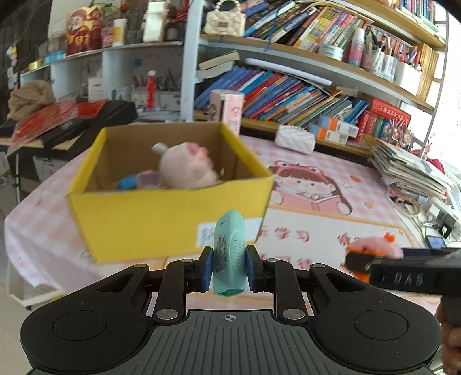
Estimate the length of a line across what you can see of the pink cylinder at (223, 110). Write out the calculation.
True span: about 8.3 cm
Endpoints: (208, 109), (242, 113)
Apparent span = sqrt((242 - 208)^2 + (113 - 109)^2) = 34 px
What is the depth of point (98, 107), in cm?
65.1
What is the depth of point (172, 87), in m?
0.813
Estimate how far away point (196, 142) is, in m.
0.410
